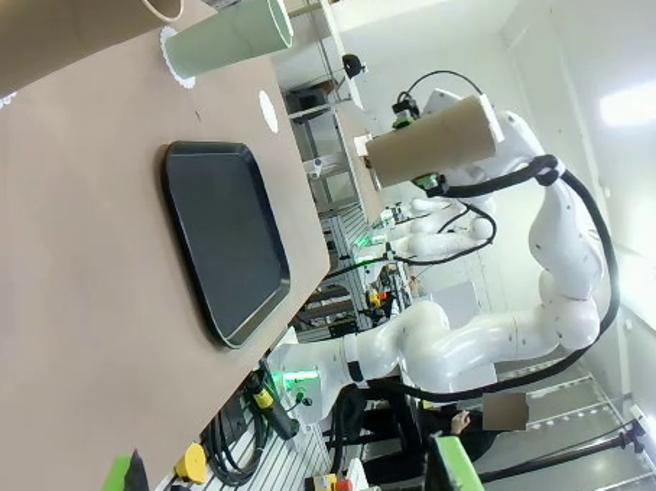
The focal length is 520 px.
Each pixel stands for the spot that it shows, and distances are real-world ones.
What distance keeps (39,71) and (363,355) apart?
0.88 metres

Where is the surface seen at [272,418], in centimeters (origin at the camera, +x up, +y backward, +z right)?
(-31.8, -92.9, -10.1)

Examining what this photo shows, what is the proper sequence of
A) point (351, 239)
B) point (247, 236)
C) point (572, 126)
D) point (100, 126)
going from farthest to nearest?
point (572, 126) → point (351, 239) → point (247, 236) → point (100, 126)

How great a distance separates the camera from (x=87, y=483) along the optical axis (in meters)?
0.32

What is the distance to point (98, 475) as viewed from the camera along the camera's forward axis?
336 mm

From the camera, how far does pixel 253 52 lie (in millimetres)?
668

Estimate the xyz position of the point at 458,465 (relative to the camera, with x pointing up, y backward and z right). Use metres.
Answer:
(-0.054, -0.119, 0.033)

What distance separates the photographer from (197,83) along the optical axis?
79.1 centimetres

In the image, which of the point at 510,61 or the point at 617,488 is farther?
the point at 510,61

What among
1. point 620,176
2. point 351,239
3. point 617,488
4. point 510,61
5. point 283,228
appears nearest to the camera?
point 283,228

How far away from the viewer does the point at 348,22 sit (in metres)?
4.68

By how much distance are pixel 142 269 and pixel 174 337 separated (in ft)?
0.26

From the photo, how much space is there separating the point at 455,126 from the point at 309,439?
2.740 feet

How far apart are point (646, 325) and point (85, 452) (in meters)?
4.66

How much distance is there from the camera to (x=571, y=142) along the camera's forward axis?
469.3 centimetres

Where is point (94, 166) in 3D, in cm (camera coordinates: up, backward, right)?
(7.6, -45.5, -21.7)

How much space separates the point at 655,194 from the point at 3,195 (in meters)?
4.22

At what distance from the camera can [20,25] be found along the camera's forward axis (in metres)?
0.27

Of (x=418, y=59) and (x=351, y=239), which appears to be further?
(x=418, y=59)

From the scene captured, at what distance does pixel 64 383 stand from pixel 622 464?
447.3cm

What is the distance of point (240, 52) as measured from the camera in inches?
26.12

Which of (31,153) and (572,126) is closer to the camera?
(31,153)

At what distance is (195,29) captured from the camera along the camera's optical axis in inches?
26.20
